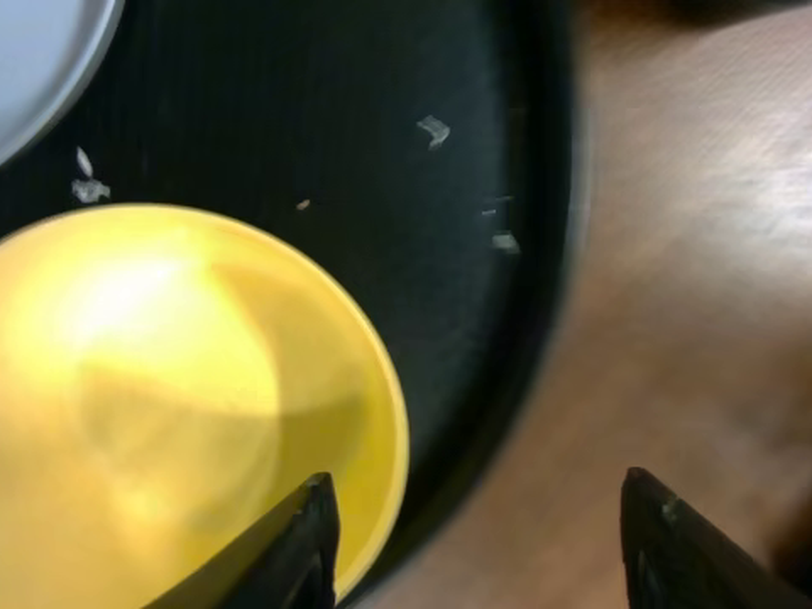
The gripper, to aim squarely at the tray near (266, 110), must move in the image up.
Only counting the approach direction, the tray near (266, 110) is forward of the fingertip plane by one hundred nine millimetres.
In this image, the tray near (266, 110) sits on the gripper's left.
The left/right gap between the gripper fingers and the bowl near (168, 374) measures one hundred one millimetres left.
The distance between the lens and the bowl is one hundred seventy-six millimetres.
